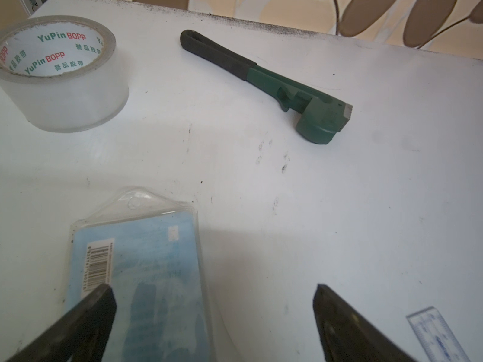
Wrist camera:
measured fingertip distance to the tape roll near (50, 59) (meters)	0.26
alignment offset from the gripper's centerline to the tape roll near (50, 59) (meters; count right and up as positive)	[-0.16, 0.10]
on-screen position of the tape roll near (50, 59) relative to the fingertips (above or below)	above
